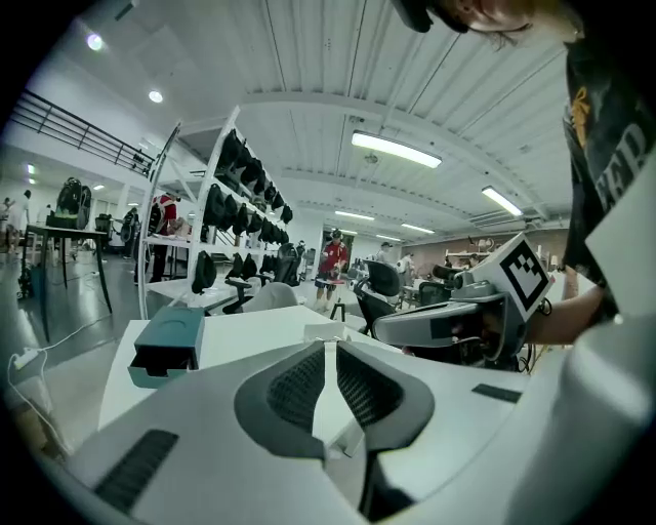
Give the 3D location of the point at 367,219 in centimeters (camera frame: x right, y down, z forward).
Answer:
(108.1, -133.9, 446.4)

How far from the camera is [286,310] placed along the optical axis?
0.80 m

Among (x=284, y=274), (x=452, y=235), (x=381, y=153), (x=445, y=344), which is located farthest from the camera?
(x=452, y=235)

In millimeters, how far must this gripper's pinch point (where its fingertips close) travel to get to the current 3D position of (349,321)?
1642

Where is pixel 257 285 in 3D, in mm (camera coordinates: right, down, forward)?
(-913, 260, 1813)

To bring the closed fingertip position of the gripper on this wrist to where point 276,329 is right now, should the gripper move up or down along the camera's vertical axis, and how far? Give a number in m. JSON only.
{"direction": "down", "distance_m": 0.207}

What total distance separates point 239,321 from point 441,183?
12.239ft

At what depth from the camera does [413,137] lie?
163.8cm

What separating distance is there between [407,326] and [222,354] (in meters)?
0.47

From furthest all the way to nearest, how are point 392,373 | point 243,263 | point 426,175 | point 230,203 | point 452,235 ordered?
point 452,235, point 426,175, point 243,263, point 230,203, point 392,373

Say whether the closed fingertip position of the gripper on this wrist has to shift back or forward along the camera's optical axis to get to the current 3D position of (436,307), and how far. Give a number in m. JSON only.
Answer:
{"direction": "forward", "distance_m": 0.059}

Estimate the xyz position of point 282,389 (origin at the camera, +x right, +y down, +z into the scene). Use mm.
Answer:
(-26, 65, 66)

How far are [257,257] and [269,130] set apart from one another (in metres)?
2.12

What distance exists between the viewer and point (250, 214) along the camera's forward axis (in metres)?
1.40

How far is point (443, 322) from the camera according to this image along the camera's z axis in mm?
121

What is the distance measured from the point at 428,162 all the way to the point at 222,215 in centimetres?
238.9

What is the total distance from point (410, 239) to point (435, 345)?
16.222 feet

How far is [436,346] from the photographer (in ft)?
0.40

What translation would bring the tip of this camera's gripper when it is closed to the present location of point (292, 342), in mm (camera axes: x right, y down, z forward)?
(-144, 224, 396)

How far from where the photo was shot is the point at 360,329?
49.16 inches

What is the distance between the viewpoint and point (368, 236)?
181.38 inches

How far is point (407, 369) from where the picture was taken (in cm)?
6.3

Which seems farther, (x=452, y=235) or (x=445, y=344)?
(x=452, y=235)

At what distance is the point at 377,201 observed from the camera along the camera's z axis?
3990 millimetres

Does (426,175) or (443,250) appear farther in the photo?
(443,250)

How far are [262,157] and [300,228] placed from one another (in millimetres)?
2313
